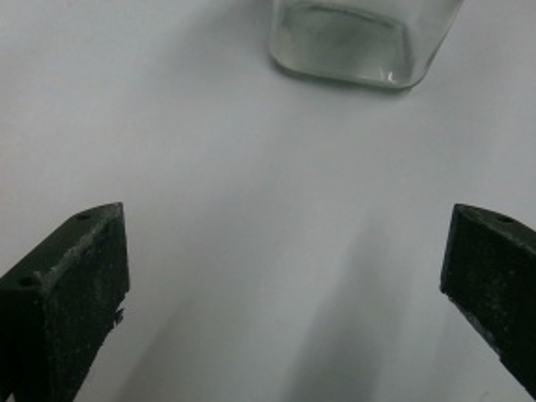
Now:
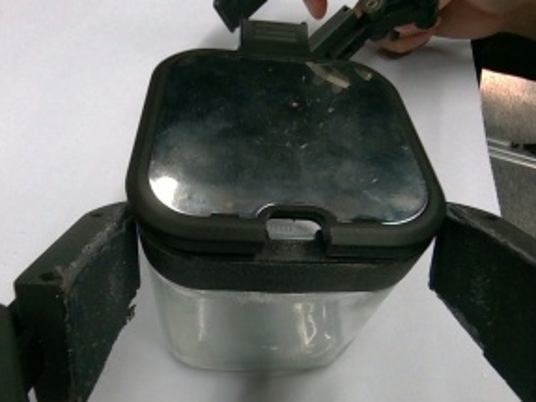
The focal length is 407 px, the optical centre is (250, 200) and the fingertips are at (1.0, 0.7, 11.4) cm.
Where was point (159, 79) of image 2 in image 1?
out of view
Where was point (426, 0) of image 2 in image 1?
out of view
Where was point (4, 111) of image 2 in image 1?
out of view
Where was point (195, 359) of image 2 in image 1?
[290, 62]
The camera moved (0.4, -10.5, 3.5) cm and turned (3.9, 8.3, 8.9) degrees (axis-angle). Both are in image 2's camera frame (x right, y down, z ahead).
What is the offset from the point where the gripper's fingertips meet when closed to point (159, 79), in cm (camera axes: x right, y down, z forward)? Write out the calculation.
Same point in image 1: out of view, so can't triangulate
Estimated depth ≈ 9.8 cm
Right of the camera = (x − centre x) × depth / focal length = (159 − 250) × 9.8 / 407 = -2.2 cm
Down from the camera = (y − centre y) × depth / focal length = (79 − 200) × 9.8 / 407 = -2.9 cm
From the fingertips = (right, down, depth) − fingertips = (-2.2, -2.9, 9.8) − (1.0, 0.7, 11.4) = (-3.2, -3.6, -1.6) cm
Between the fingers? no
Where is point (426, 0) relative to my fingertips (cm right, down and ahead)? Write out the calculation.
Same point in image 1: out of view, so can't triangulate
Estimated depth ≈ 18.6 cm
Right of the camera = (x − centre x) × depth / focal length = (426 − 250) × 18.6 / 407 = 8.0 cm
Down from the camera = (y − centre y) × depth / focal length = (0 − 200) × 18.6 / 407 = -9.1 cm
From the fingertips = (right, down, depth) − fingertips = (8.0, -9.1, 18.6) − (1.0, 0.7, 11.4) = (7.0, -9.8, 7.2) cm
Between the fingers? no
